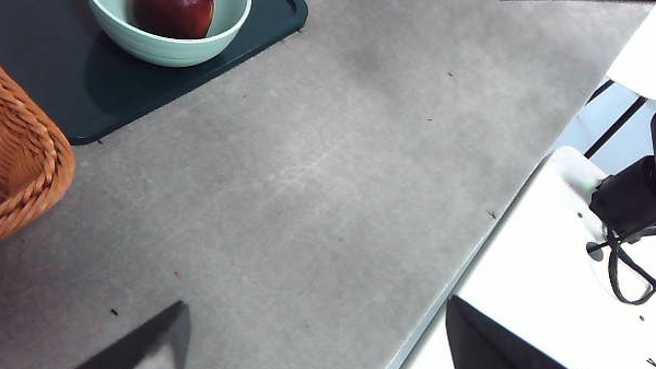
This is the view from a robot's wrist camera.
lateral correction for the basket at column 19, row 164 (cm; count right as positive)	-17.5
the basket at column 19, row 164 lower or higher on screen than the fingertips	higher
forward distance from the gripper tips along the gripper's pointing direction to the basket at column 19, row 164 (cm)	17.1
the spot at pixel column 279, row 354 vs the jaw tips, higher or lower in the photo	lower
